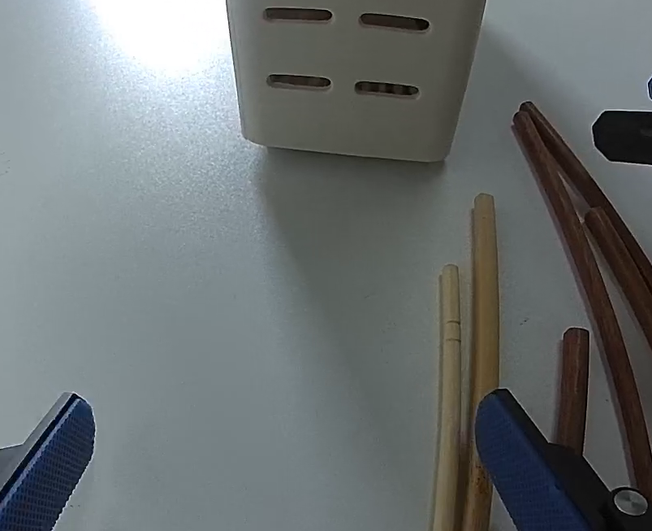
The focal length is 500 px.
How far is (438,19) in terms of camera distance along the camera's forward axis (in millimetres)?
129

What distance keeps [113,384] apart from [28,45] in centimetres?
22.8

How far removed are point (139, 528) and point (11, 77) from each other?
23.8 centimetres

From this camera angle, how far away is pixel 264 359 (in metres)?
0.138

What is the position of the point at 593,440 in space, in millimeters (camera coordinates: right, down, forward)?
(80, 51, 126)

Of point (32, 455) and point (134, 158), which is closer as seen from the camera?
point (32, 455)

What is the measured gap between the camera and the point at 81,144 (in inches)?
7.32

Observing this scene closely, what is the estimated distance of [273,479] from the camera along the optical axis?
0.119 meters

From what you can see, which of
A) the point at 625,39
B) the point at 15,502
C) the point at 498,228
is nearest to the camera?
the point at 15,502

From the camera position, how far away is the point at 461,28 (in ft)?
0.429

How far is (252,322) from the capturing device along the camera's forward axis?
0.144m

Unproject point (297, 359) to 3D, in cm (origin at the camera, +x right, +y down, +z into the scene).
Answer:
(-0.8, 2.6, 13.8)

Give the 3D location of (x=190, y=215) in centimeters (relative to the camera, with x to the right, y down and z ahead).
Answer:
(-4.6, -1.7, 16.6)

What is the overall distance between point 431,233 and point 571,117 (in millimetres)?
111

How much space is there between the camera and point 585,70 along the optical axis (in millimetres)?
238

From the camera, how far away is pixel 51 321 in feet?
0.460

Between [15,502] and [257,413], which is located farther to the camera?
[257,413]

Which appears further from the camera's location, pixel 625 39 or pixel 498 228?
pixel 625 39

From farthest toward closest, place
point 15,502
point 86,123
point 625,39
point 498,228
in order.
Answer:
point 625,39, point 86,123, point 498,228, point 15,502

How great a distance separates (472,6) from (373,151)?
64 mm

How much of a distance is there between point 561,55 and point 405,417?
0.742 feet

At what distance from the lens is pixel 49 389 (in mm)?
128

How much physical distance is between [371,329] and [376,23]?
90 mm
